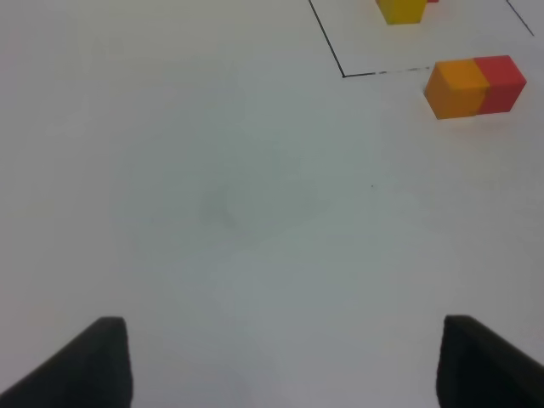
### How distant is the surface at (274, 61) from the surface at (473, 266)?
11.3 inches

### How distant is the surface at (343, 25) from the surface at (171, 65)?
7.9 inches

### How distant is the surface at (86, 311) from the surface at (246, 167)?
7.0 inches

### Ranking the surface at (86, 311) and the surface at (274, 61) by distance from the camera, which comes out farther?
the surface at (274, 61)

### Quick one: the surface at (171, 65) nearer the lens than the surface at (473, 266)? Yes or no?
no

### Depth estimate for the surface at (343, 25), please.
23.2 inches

